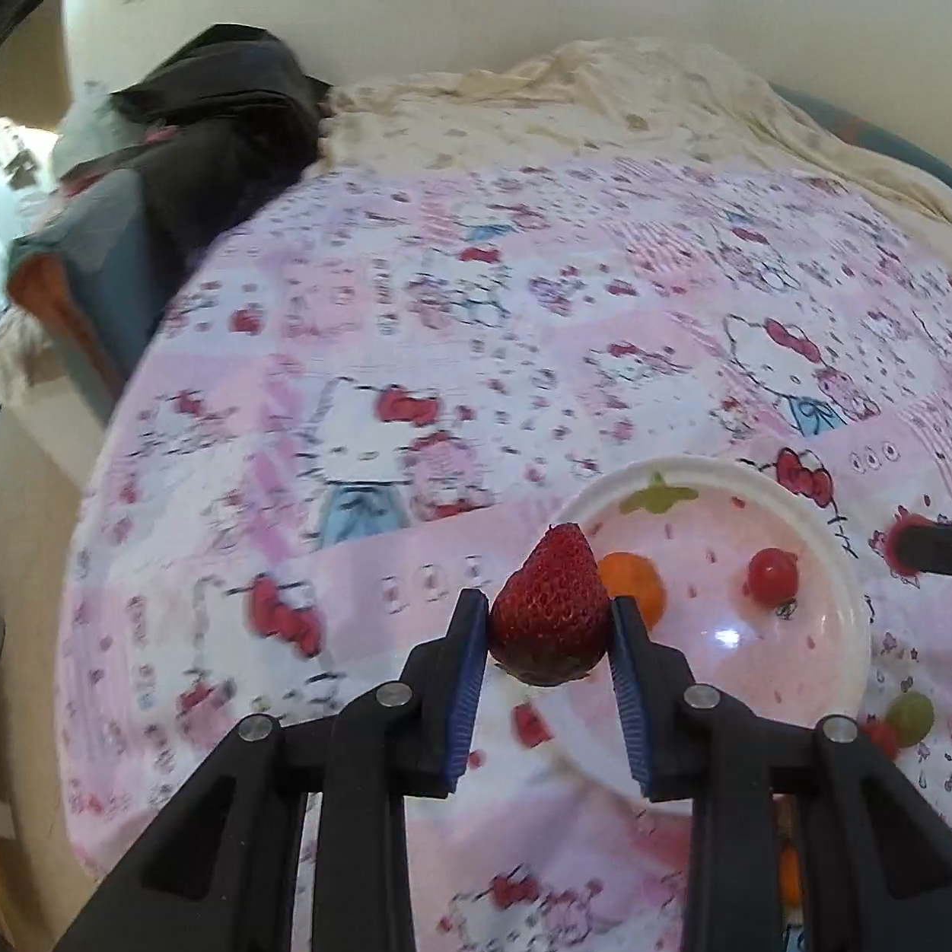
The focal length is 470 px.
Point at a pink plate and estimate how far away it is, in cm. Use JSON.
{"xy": [696, 517], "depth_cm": 27.3}
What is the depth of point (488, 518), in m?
0.25
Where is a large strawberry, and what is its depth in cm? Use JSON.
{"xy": [549, 630], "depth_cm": 10.4}
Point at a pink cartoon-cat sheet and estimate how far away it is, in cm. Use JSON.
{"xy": [358, 417], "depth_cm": 28.7}
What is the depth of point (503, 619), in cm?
10.7
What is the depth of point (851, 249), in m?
0.51
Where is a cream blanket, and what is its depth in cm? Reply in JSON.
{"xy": [658, 97], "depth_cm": 90.4}
